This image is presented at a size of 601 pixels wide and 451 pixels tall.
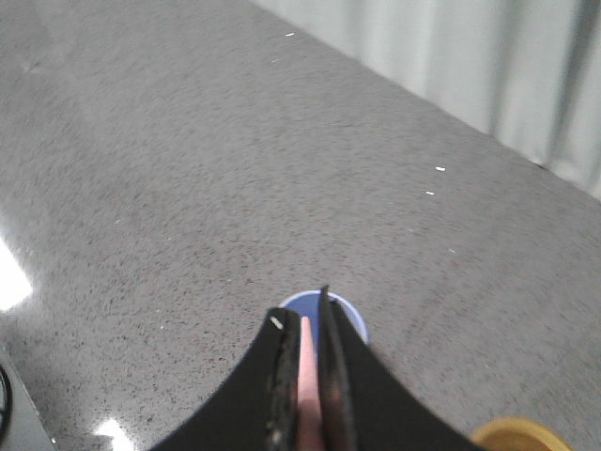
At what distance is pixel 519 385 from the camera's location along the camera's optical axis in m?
0.45

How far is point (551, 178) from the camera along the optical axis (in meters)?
0.62

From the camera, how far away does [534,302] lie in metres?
0.51

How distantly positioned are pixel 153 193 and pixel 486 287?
1.384ft

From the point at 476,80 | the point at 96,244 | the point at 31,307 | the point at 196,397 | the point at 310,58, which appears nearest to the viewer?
the point at 196,397

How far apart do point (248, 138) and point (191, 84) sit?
163 millimetres

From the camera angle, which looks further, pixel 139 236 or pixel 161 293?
pixel 139 236

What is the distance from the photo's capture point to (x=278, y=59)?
2.585 feet

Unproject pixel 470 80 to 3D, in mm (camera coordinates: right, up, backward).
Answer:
(234, 182, -633)

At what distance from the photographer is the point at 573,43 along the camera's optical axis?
0.50 metres

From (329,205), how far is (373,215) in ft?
0.19

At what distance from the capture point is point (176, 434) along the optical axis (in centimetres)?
6.5

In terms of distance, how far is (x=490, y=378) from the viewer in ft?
1.49

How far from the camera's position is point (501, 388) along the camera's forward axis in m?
0.45

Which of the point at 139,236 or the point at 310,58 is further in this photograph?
the point at 310,58

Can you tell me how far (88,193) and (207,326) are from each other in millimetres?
254

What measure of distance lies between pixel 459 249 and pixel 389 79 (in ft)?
1.08

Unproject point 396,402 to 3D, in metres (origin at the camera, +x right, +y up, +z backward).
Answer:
(0.015, -0.029, -0.072)

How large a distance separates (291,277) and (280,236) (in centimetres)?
5.9

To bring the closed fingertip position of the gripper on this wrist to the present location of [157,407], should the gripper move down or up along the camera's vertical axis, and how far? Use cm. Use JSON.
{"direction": "down", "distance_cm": 14.9}

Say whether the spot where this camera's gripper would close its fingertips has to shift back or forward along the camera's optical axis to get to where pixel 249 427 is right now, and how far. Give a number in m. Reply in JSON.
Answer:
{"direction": "back", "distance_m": 0.050}

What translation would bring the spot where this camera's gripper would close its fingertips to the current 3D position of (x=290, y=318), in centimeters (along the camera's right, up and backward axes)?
(-0.5, 0.9, 1.2)

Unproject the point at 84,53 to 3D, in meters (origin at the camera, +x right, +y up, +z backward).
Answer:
(-0.365, 0.276, -0.798)

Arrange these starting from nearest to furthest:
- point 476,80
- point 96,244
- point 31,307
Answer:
point 31,307 < point 96,244 < point 476,80

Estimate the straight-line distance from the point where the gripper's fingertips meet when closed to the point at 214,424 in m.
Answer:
0.05

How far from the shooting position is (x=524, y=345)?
0.48m

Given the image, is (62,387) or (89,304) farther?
(89,304)
